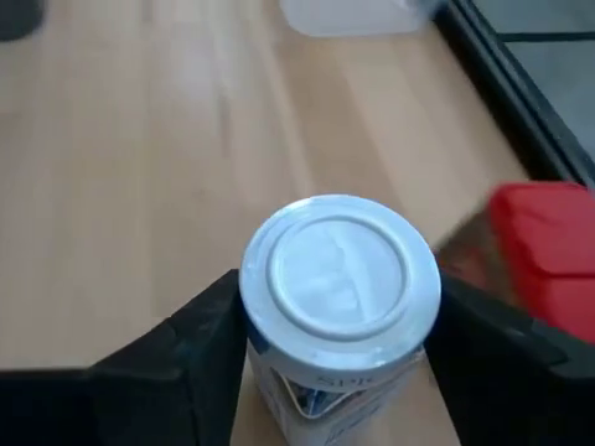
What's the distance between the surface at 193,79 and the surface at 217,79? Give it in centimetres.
Best guess: 1.5 centimetres.
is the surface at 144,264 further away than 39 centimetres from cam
Nope.
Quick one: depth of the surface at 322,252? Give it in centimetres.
Looks like 8.7 centimetres.
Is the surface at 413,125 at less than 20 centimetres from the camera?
Nope.
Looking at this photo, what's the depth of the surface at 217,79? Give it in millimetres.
266 millimetres.
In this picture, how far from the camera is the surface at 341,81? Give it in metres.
0.284 metres.
